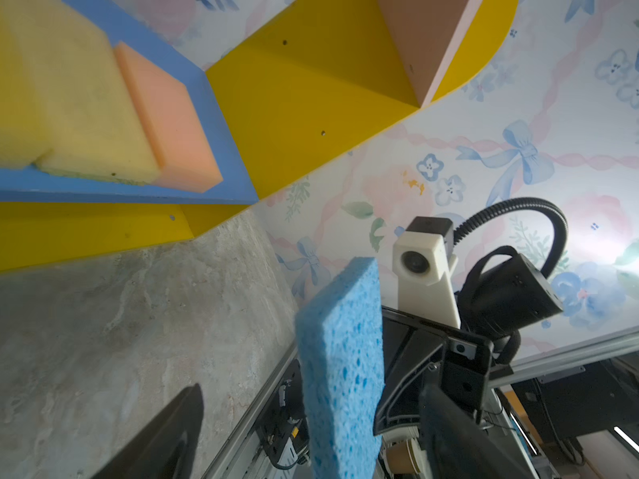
Figure out whether the orange sponge @ (169,117) lies left or right of the hand.
[A] right [B] left
B
Distance the end effector must still advance to draw level with the orange sponge @ (169,117)?
[A] 0.189 m [B] 0.741 m [C] 0.374 m [D] 1.468 m
A
